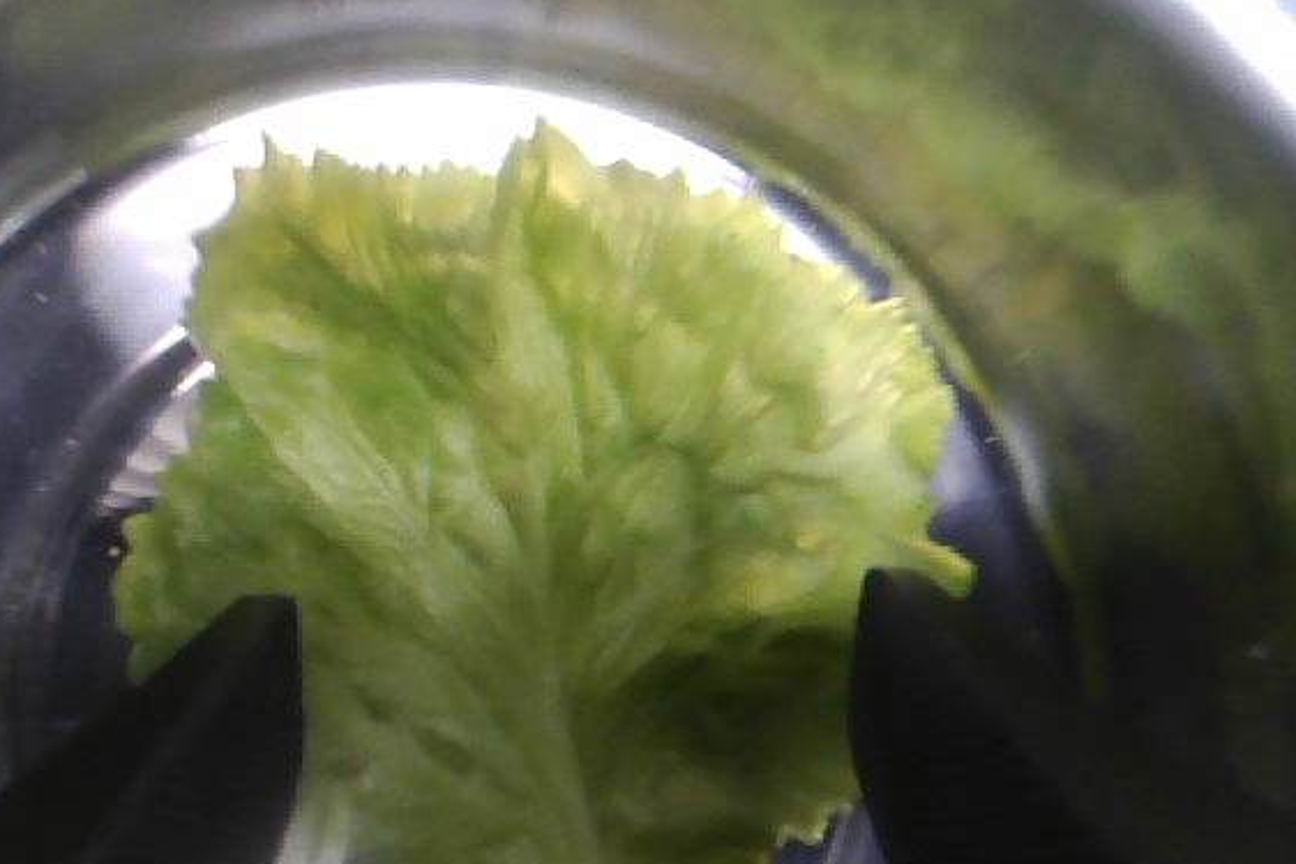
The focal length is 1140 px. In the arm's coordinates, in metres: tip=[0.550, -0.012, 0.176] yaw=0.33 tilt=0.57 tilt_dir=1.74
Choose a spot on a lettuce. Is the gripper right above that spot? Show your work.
Lettuce: pixel (575, 455)
Where the gripper would land: (572, 656)
Error right in the picture: about 0.000 m
Error up in the picture: about 0.021 m
Picture right, in the arm's axes = (cos(yaw), sin(yaw)) = (cos(0.33), sin(0.33)) = (0.946, 0.324)
Picture up, in the arm's axes = (-sin(yaw), cos(yaw)) = (-0.324, 0.946)
Move = error right * picture right + error up * picture up = 0.000 * (0.946, 0.324) + 0.021 * (-0.324, 0.946) = (-0.007, 0.020) m
Goal = tip + move = (0.550, -0.012) + (-0.007, 0.020) = (0.543, 0.008) m
Length of the move = sqrt((-0.007)^2 + 0.020^2) = 0.021 m
Lined up (within 0.02 m)? 0.021 >= 0.02, so no
